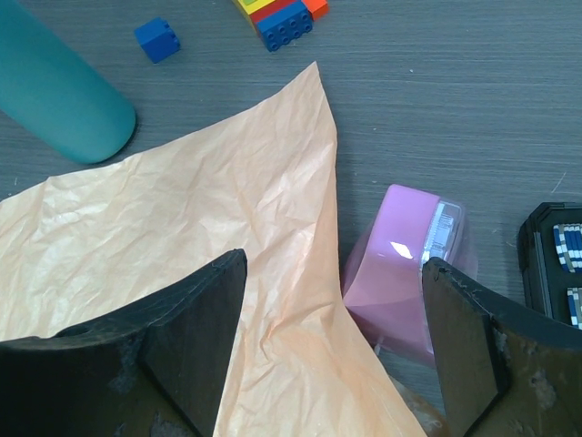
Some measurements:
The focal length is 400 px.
I'd like to know the width of the blue block at (156, 38). 4cm
How distant is the paper at (81, 245) from the blue block at (156, 38)? 27cm
Is the blue block at (156, 38) or the paper at (81, 245) the nearer one? The paper
